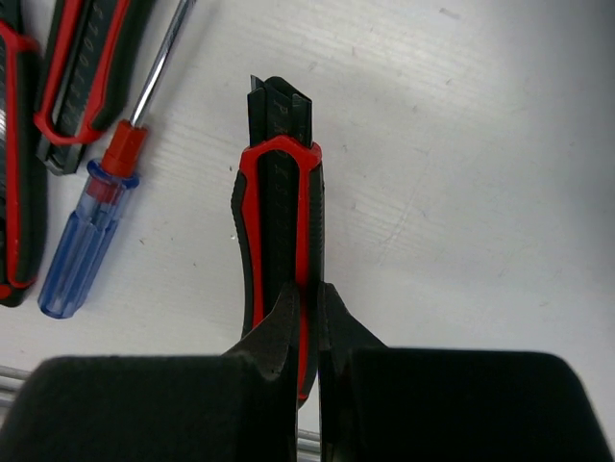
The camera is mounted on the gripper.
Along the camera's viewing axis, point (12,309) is 9 inches out.
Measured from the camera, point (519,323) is 9 inches away.
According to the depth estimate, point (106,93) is 7 inches from the camera.
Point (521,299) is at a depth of 9 inches.
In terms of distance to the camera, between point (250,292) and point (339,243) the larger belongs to point (339,243).
